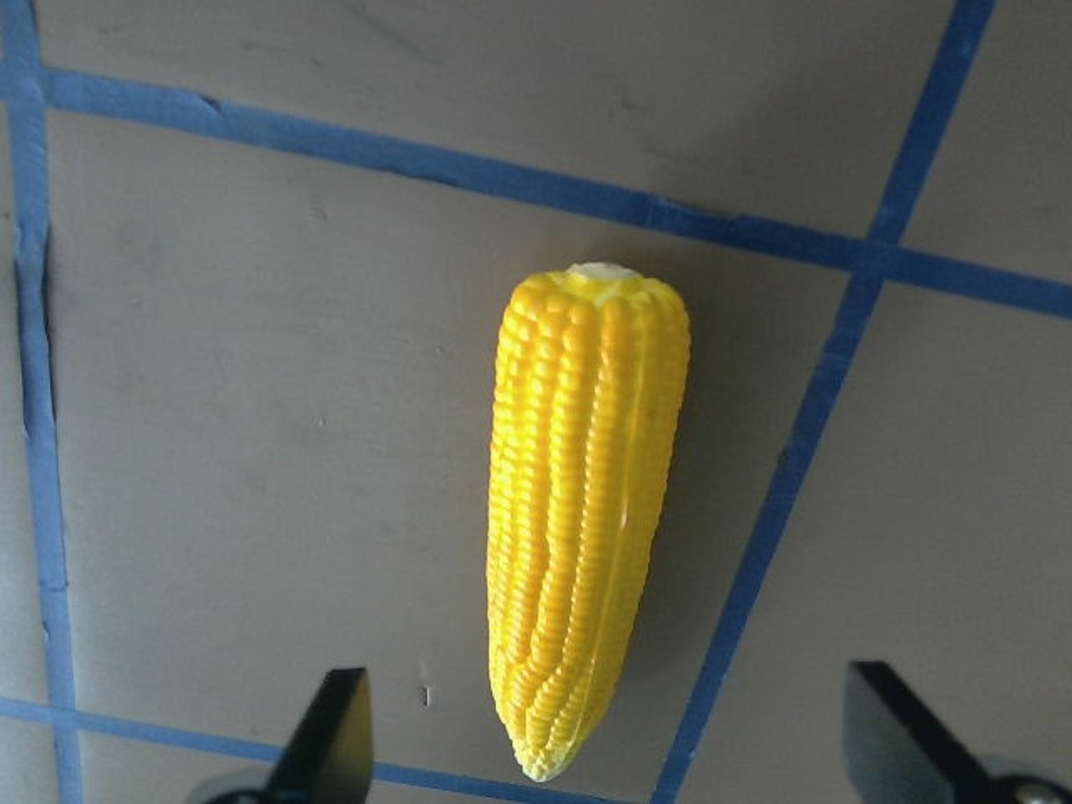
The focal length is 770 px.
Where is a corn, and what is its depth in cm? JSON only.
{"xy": [593, 335], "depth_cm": 18.8}
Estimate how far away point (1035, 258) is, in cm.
21.9
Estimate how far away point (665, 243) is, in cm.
22.0
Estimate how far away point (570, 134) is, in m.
0.209
